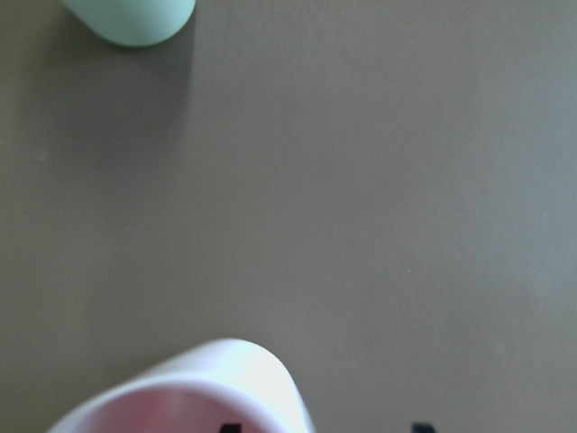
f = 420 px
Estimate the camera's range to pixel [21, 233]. 188 mm
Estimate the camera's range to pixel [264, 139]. 202 mm
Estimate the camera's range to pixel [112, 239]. 191 mm
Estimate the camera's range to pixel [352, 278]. 198 mm
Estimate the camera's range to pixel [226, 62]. 205 mm
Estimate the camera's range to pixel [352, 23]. 212 mm
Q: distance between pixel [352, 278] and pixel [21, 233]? 153 mm
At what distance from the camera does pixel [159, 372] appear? 179 mm
